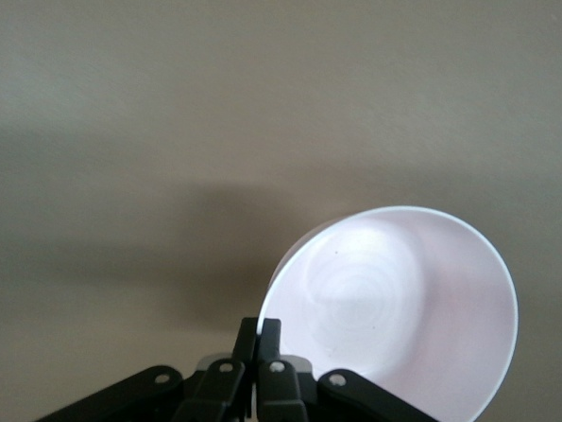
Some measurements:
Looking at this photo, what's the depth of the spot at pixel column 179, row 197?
The spot at pixel column 179, row 197 sits 27.2 cm from the camera.
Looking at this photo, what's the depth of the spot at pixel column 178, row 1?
The spot at pixel column 178, row 1 sits 24.9 cm from the camera.
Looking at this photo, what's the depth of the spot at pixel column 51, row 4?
The spot at pixel column 51, row 4 sits 24.0 cm from the camera.
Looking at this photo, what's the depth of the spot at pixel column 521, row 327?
The spot at pixel column 521, row 327 sits 32.4 cm from the camera.
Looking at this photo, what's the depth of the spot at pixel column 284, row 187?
The spot at pixel column 284, row 187 sits 27.9 cm from the camera.
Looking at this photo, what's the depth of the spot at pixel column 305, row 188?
The spot at pixel column 305, row 188 sits 28.1 cm from the camera.
